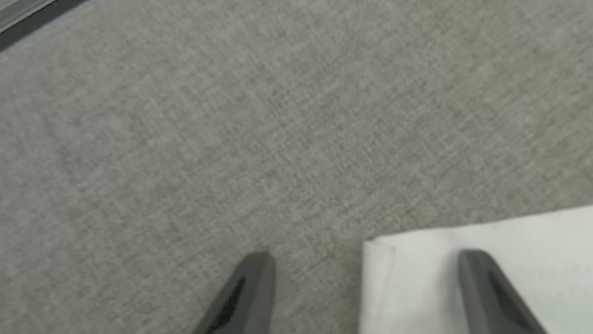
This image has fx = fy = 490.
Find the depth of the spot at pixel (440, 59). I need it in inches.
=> 4.3 in
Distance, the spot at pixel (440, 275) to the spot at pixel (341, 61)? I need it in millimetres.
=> 52 mm
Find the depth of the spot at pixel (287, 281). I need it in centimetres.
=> 9.4 cm
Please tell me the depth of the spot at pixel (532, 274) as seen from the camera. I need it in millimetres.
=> 91 mm
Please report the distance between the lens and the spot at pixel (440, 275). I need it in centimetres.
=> 9.3 cm
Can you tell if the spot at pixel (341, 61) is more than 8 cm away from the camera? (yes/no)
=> yes
